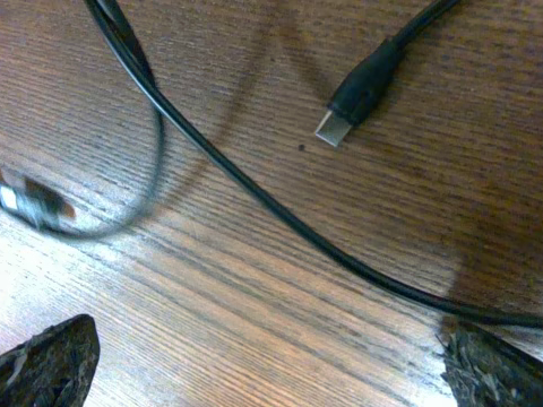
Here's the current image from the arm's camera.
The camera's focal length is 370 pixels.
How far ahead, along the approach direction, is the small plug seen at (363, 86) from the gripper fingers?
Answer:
0.024 meters
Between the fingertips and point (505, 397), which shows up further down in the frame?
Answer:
point (505, 397)
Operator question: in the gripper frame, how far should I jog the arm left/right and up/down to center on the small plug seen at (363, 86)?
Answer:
right: 0.022 meters and up: 0.060 meters
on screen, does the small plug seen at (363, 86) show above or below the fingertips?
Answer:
above
